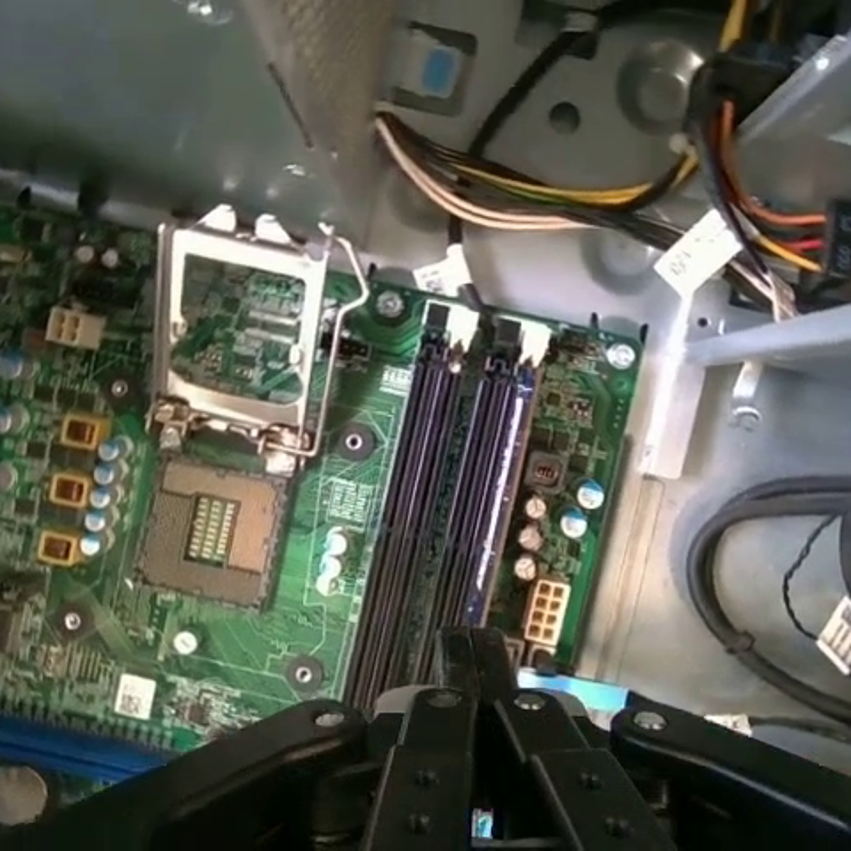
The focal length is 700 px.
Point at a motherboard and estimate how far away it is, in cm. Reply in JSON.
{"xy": [34, 587], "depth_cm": 21.7}
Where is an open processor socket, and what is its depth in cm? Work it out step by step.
Pixel: (218, 522)
Edges: (149, 519), (277, 546)
Apparent size = √((277 - 149)² + (546 - 519)²) = 131 px
True size ≈ 4.0 cm
Distance from the camera = focal length × true size / apparent size = 700 × 4.0 / 131 = 21.4 cm
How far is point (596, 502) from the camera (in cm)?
20.7
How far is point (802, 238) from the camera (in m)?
0.192
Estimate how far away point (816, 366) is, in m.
0.198
